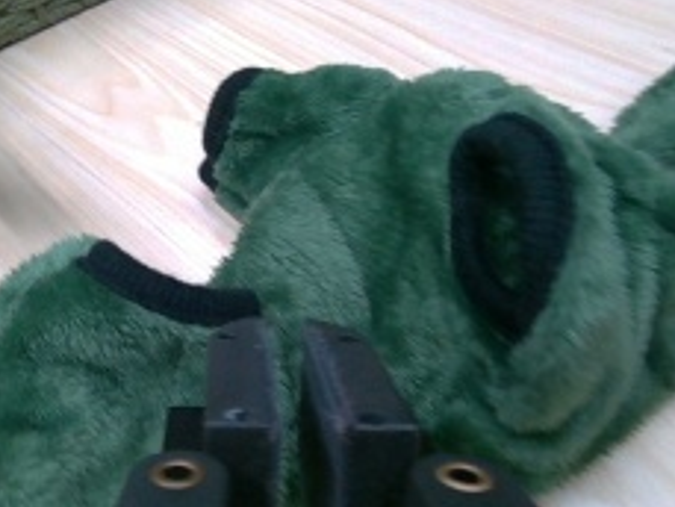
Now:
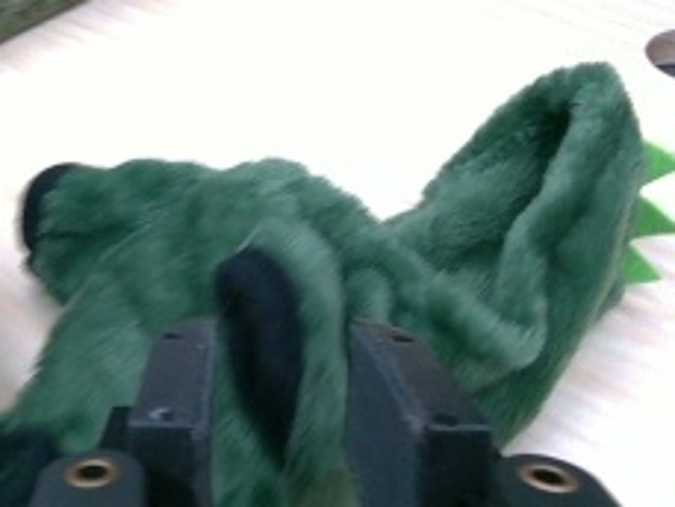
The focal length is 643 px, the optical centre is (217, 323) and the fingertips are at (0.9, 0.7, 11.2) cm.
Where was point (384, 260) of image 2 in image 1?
[609, 156]
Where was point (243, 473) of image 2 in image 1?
[448, 349]
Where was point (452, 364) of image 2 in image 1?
out of view
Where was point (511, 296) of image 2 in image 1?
out of view
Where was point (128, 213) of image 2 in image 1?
[320, 115]
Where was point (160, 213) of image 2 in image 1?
[352, 117]
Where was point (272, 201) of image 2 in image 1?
[477, 104]
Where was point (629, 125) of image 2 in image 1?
out of view
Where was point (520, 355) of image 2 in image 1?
out of view
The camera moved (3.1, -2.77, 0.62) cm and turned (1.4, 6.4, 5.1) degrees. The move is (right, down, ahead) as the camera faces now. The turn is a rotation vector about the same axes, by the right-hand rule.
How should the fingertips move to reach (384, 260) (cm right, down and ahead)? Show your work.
In image 1: (609, 156)
Lens distortion: small
Corrected for the turn = (609, 156) rotated by (-1.4, -6.4, -5.1) degrees = (500, 153)
Disparity in x = 500 - 384 = 116 px
Pixels from centre = 500 - 217 = 283 px
Depth = (focal length × move right - pixels from centre × move ahead) / disparity = (643 × 3.1 - 283 × 0.62) / 116 = (1993.3 - 175.46) / 116 = 1817.84 / 116 = 15.7 cm
Right of the camera = (x - centre x) × depth / focal length = (384 - 217) × 15.7 / 643 = 4.1 cm
Down from the camera = (y - centre y) × depth / focal length = (260 - 323) × 15.7 / 643 = -1.5 cm
From the fingertips = (right, down, depth) - fingertips = (4.1, -1.5, 15.7) - (0.9, 0.7, 11.2) = (3.2, -2.2, 4.5) cm
Between the fingers? no
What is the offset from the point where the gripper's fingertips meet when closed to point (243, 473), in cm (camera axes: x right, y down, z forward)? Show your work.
In image 1: (448, 349)
Lens distortion: small
Corrected for the turn = (448, 349) rotated by (-1.4, -6.4, -5.1) degrees = (372, 347)
Disparity in x = 372 - 243 = 129 px
Pixels from centre = 372 - 217 = 155 px
Depth = (focal length × move right - pixels from centre × move ahead) / disparity = (643 × 3.1 - 155 × 0.62) / 129 = (1993.3 - 96.1) / 129 = 1897.2 / 129 = 14.7 cm
Right of the camera = (x - centre x) × depth / focal length = (243 - 217) × 14.7 / 643 = 0.6 cm
Down from the camera = (y - centre y) × depth / focal length = (473 - 323) × 14.7 / 643 = 3.4 cm
From the fingertips = (right, down, depth) - fingertips = (0.6, 3.4, 14.7) - (0.9, 0.7, 11.2) = (-0.3, 2.7, 3.5) cm
Between the fingers? no
